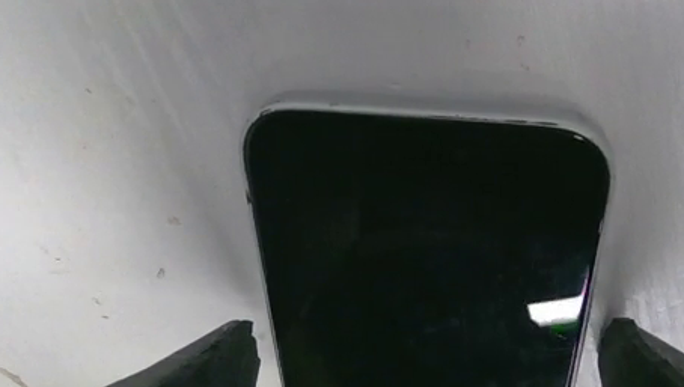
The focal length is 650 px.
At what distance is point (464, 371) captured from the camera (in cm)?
14.8

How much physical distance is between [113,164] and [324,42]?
5.7 centimetres

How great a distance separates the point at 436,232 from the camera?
5.16 inches

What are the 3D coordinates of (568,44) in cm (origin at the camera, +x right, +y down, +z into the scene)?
(4.0, -2.7, 11.4)

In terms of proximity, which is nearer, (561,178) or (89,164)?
(561,178)

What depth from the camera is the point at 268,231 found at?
14.2cm

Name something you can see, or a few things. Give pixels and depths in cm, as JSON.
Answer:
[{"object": "phone", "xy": [428, 324], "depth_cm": 14.4}]

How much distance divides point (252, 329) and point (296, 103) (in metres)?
0.054

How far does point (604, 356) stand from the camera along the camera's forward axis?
135 mm

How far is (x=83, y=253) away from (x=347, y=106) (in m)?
0.080

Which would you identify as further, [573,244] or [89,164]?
[89,164]

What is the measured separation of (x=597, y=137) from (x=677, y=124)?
0.048 feet

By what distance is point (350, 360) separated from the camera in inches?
6.10

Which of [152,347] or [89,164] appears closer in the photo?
[89,164]

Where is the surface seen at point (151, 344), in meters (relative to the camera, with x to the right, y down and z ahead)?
(-0.050, 0.040, 0.177)

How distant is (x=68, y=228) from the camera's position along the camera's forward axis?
164 millimetres

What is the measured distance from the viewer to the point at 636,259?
0.131m

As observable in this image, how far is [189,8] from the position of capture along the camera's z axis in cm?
12.9
